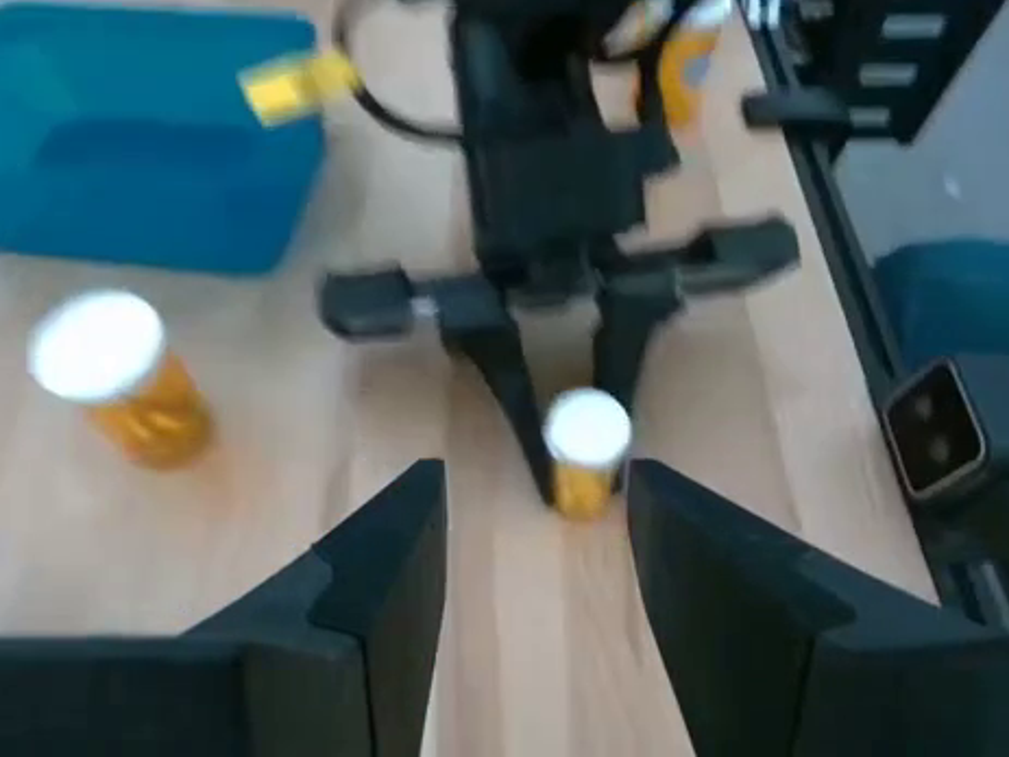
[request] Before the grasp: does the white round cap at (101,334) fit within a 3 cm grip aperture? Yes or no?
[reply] no
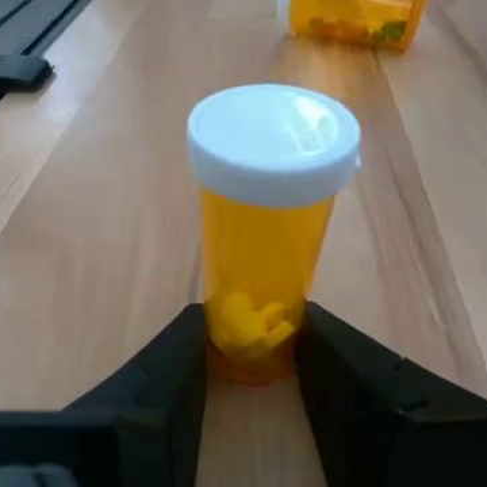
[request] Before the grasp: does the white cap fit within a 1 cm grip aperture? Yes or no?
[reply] no
